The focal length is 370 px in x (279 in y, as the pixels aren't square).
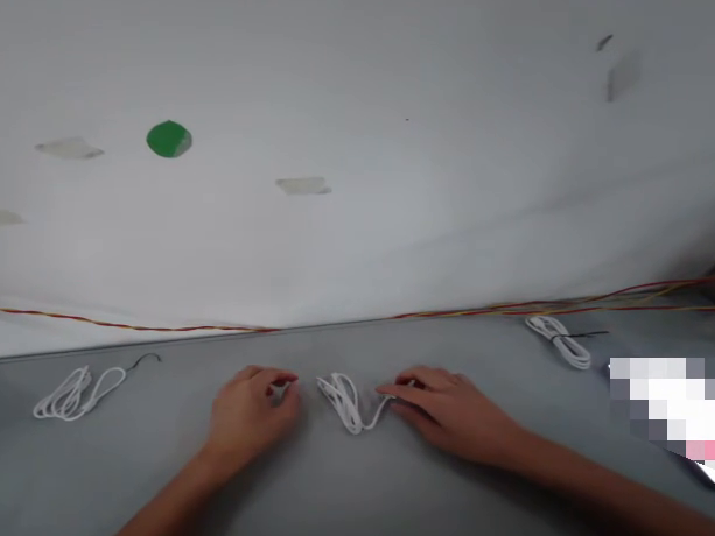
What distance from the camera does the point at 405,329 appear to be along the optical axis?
56.1 cm

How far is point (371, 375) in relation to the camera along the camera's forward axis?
459 mm

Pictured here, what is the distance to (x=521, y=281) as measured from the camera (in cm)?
54.6

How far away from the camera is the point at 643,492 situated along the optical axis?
29.5cm

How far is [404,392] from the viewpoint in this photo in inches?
14.91

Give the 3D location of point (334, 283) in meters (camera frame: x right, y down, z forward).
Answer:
(-0.033, 0.030, 0.514)

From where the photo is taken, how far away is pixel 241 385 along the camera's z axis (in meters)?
0.337

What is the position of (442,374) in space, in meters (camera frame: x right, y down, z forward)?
(0.088, 0.151, 0.397)

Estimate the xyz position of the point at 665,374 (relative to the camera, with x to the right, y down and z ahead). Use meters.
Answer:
(0.413, 0.199, 0.568)

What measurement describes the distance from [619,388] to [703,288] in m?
0.300

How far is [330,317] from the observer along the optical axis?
54.2 cm

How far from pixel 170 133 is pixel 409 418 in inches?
16.87

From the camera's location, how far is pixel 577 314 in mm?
543

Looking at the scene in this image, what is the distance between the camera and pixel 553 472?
302mm
